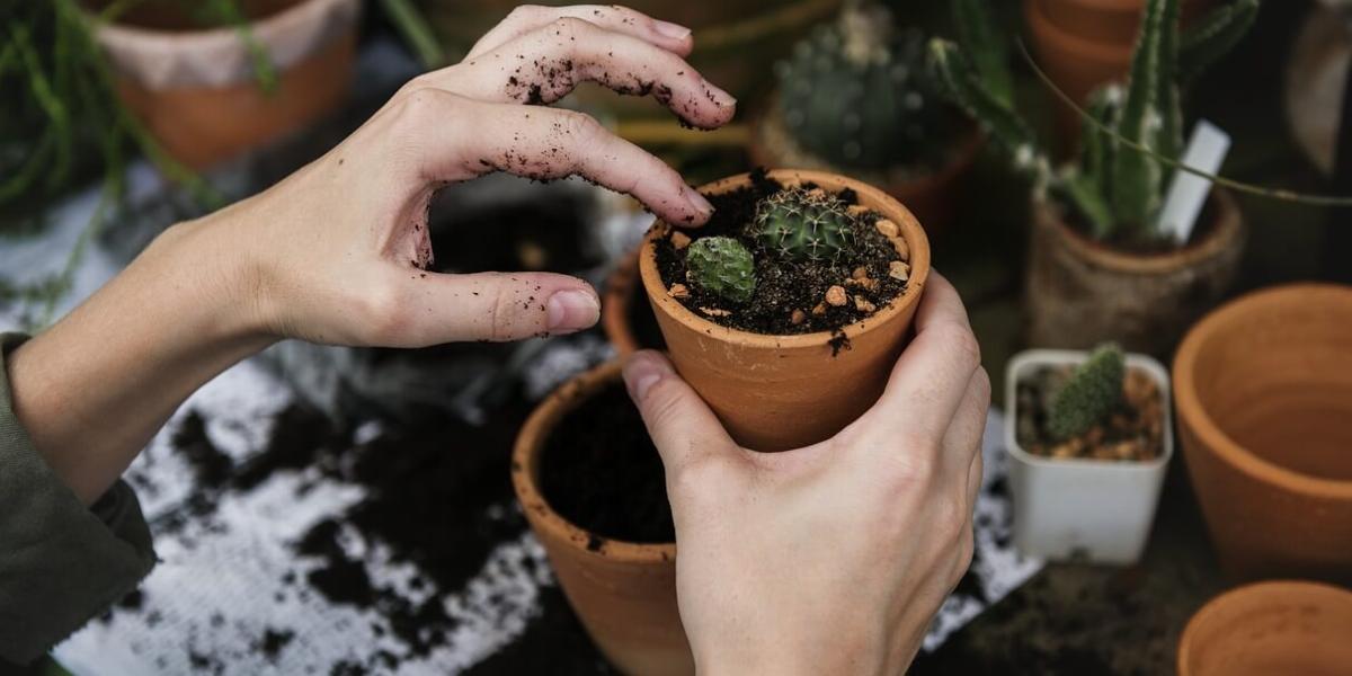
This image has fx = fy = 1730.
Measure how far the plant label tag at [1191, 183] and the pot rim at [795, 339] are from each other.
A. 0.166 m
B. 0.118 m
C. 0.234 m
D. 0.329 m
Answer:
C
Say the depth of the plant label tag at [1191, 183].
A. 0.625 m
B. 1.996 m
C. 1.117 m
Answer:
A
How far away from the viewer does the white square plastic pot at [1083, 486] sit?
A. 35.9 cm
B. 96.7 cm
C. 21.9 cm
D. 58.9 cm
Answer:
D
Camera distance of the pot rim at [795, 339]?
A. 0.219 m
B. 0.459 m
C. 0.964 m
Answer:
B
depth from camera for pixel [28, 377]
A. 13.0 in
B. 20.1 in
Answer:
B
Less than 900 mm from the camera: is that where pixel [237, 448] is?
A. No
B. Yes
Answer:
B
